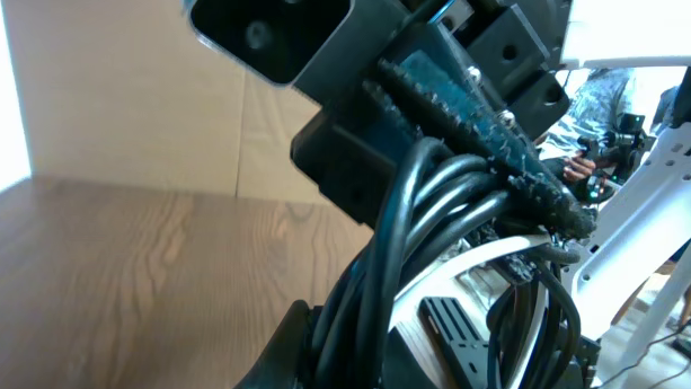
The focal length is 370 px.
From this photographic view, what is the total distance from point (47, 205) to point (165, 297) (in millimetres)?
363

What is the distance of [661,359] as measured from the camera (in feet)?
6.299

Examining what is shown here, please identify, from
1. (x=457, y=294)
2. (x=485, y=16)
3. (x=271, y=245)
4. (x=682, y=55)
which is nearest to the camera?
(x=485, y=16)

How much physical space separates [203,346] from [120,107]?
1.766 ft

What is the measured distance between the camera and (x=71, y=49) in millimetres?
669

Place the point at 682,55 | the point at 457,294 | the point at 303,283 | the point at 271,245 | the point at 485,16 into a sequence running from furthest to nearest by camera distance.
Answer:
the point at 271,245 > the point at 457,294 > the point at 303,283 > the point at 682,55 > the point at 485,16

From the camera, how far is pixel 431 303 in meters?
0.566

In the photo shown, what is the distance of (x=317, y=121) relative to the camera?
0.132 meters

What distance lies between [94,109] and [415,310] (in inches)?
28.26

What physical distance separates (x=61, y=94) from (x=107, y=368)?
1.881ft

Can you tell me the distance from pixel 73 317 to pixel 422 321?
464 millimetres

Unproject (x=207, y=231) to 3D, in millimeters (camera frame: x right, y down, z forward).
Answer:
(-257, 69, 680)

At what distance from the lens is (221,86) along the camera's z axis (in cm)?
74.0

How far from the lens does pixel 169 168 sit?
79.0 cm

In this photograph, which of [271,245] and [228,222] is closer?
[271,245]

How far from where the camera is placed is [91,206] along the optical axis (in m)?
0.687

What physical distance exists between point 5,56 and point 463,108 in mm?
884

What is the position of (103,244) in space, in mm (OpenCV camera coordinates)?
(-393, 80, 586)

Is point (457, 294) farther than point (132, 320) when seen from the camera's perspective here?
Yes

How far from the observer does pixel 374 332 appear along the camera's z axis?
0.063 m

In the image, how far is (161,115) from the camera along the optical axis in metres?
0.743

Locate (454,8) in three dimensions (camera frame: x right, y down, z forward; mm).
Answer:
(39, -67, 131)
